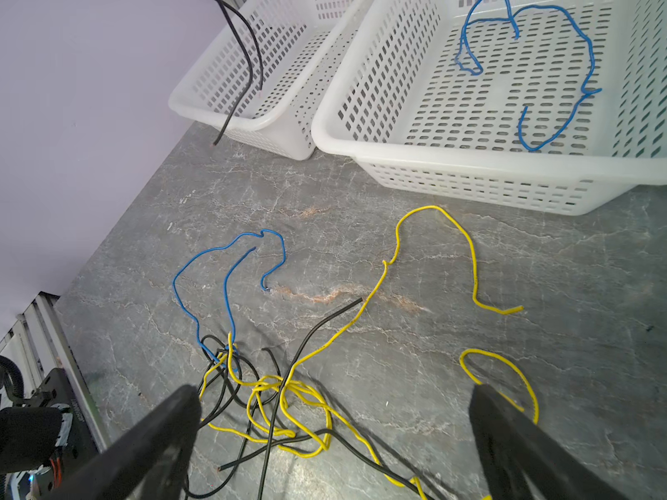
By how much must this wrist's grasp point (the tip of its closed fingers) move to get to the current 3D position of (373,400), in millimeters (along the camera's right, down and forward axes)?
(35, 73, 149)

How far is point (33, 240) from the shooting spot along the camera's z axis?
1.708 feet

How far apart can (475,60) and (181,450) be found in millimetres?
429

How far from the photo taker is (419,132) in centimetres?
33.0

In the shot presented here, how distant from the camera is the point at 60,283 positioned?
579 mm

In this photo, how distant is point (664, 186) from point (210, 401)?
1.480ft

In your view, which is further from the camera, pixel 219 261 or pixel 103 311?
pixel 103 311

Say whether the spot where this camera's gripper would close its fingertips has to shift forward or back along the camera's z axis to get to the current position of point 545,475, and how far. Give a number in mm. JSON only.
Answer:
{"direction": "back", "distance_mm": 35}

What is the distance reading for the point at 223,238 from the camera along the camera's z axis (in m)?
0.41

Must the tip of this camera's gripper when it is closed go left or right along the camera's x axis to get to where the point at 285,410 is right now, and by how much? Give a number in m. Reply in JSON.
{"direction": "left", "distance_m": 0.044}

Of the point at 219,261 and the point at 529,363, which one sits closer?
the point at 529,363

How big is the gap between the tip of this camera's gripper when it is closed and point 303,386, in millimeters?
186

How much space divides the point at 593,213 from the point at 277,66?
0.52m

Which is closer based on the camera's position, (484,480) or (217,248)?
(484,480)

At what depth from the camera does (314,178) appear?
0.38 meters

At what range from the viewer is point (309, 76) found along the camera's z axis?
0.992 ft

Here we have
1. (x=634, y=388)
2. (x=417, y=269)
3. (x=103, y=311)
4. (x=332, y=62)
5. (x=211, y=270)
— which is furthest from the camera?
(x=103, y=311)

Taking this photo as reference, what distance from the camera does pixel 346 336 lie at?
27.6 centimetres

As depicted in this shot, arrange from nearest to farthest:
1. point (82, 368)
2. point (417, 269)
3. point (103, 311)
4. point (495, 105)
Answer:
1. point (417, 269)
2. point (495, 105)
3. point (82, 368)
4. point (103, 311)

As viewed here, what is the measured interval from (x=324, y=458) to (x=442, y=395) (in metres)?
0.11

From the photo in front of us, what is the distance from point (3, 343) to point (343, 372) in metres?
0.69

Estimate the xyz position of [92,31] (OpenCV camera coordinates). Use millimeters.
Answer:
(-429, -364, 487)

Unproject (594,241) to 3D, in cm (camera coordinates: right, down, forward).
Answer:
(21.0, -0.7, 22.5)

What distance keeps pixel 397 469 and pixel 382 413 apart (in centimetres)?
3.6

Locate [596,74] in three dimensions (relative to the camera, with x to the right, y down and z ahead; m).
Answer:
(0.260, -0.163, 0.270)

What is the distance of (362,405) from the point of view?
24.6 cm

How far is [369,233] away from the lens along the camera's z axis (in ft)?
1.02
